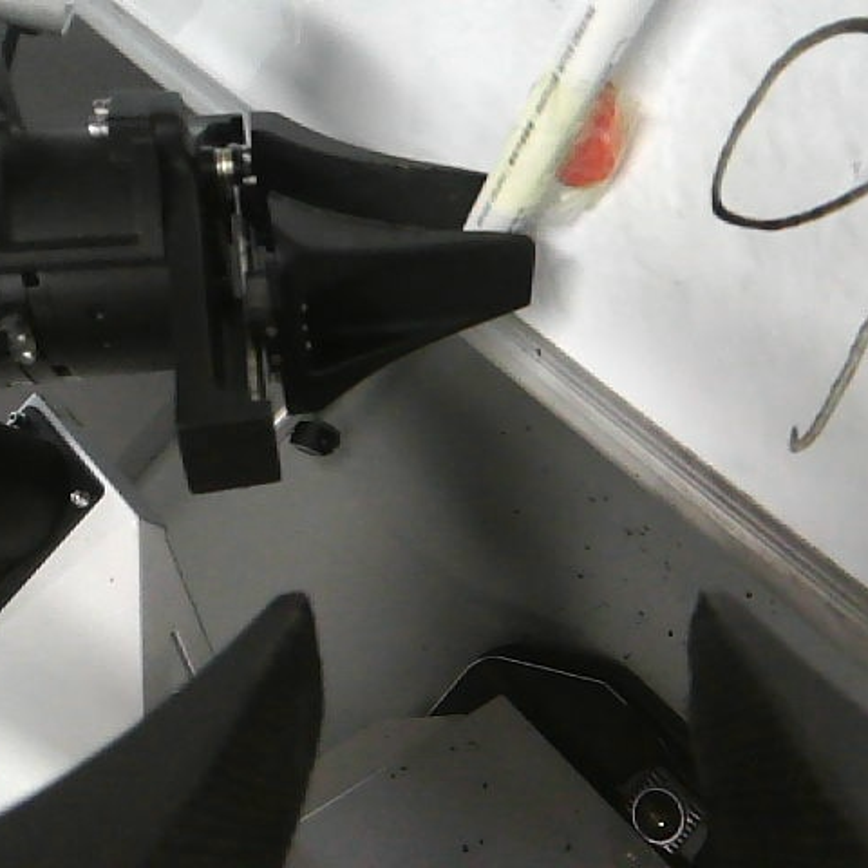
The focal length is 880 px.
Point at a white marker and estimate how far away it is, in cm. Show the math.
Position in the image: (603, 28)
Edges: (532, 98), (581, 125)
Apparent span = sqrt((581 - 532)^2 + (125 - 98)^2) = 56 px
Physical span ≈ 1.4 cm
Distance from the camera = focal length * physical span / apparent span = 880 * 1.4 / 56 = 22.0 cm
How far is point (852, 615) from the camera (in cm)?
23.3
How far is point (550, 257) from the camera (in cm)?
26.9
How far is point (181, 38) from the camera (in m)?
0.389
